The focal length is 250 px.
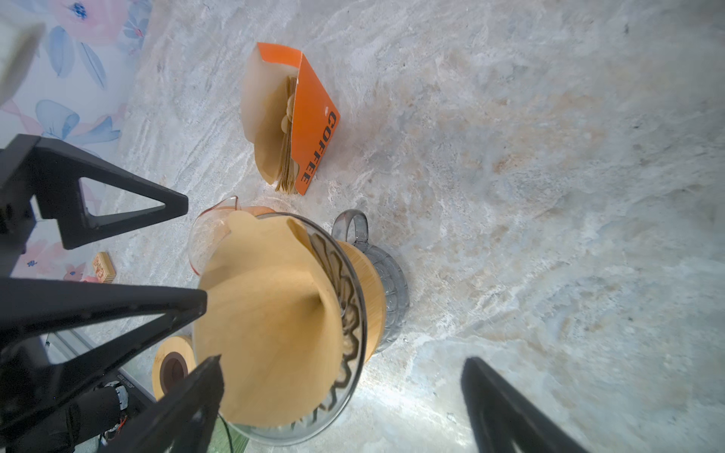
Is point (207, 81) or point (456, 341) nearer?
point (456, 341)

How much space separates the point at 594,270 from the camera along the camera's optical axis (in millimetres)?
217

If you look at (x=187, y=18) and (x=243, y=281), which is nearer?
(x=243, y=281)

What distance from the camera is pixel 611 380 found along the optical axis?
205 millimetres

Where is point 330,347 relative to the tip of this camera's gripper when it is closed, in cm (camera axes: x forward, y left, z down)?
(3.5, 0.5, 0.7)

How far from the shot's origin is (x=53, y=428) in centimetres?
33.7

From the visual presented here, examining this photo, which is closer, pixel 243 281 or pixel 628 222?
pixel 243 281

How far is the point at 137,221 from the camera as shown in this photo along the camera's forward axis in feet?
0.617

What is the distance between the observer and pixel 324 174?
33.5 centimetres

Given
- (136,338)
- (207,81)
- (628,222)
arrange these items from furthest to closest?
(207,81)
(628,222)
(136,338)

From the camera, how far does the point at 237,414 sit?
13.2cm

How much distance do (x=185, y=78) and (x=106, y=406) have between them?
54.3 cm

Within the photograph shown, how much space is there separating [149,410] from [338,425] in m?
0.286

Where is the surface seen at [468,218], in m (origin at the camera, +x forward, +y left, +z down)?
(0.261, -0.128, -0.007)

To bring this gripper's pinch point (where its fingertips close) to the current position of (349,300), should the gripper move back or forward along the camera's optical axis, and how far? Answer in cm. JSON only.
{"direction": "forward", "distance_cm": 2.7}

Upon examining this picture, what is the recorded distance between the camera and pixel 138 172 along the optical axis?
509mm

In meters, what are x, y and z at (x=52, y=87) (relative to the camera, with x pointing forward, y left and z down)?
(0.505, 0.579, -0.262)

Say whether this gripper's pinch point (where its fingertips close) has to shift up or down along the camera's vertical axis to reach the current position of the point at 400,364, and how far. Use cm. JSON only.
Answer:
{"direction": "down", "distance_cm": 8.7}

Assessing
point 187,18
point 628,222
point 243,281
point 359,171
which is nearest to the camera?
point 243,281

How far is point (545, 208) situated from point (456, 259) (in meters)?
0.090

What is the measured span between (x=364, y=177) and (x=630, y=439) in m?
0.311

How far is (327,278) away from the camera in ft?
0.391

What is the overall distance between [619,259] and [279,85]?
335 mm

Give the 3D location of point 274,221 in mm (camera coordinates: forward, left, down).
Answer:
(132, 36, -3)

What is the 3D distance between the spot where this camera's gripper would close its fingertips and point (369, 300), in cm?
8.7

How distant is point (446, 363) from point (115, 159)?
716 millimetres

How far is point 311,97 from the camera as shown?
26.0 centimetres
